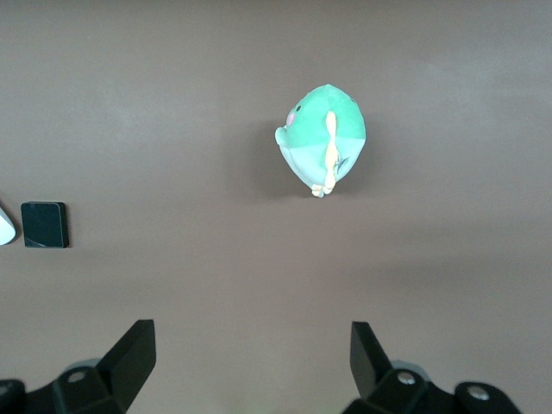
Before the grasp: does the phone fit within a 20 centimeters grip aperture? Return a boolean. True
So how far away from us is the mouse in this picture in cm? Approximately 60.0 centimeters
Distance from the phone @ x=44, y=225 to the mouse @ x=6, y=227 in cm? Approximately 7.0 centimeters
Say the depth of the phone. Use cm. Approximately 59.8 centimeters
